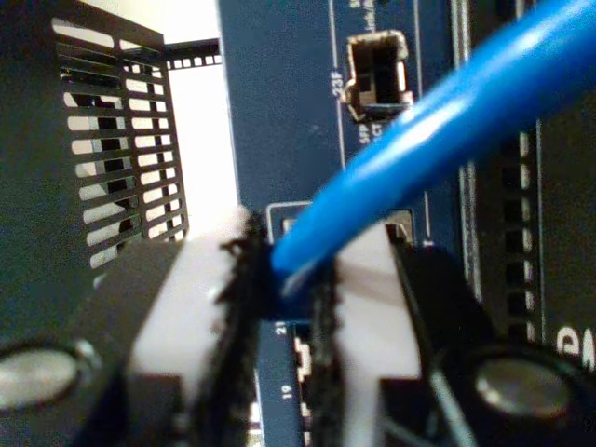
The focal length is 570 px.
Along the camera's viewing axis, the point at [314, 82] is 12 centimetres out.
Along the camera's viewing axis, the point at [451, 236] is 12 centimetres out.
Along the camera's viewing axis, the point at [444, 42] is 11 centimetres out.
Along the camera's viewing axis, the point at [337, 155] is 12 centimetres out.
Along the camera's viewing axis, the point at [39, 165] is 32 centimetres out.
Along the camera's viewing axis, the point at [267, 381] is 13 centimetres out.
